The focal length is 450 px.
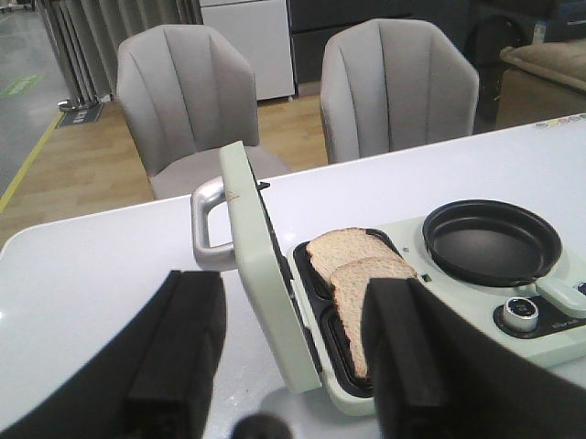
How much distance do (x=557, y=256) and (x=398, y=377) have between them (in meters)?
0.547

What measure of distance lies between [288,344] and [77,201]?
239.4 centimetres

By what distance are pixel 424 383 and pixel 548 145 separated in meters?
0.989

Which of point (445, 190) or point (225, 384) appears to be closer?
point (225, 384)

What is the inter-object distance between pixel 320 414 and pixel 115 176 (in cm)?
245.5

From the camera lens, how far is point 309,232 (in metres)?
0.754

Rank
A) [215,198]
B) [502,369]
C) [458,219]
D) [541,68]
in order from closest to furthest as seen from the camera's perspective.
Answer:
[502,369]
[215,198]
[458,219]
[541,68]

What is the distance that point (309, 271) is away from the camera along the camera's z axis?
0.589 metres

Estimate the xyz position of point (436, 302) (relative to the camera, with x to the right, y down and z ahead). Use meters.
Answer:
(0.031, 0.022, 0.097)

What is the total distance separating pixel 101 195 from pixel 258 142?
3.933 feet

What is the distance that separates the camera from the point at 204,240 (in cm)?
40.3

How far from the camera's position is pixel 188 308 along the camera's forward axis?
0.097 m

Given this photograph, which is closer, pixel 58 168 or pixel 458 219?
pixel 458 219

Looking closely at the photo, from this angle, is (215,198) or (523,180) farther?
(523,180)

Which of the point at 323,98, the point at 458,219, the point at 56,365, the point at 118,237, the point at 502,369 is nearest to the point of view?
the point at 502,369

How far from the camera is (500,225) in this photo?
633 millimetres

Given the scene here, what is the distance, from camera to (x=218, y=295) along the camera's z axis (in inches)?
4.13

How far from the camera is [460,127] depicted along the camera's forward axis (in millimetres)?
1361

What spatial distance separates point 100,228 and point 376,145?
2.973ft

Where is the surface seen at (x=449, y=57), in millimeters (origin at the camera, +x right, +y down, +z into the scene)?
(452, -414, 1316)

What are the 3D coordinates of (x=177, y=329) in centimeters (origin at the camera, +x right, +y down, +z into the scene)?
(-2.3, 2.6, 9.0)

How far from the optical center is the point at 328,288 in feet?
1.797

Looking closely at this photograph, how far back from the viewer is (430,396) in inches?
3.06
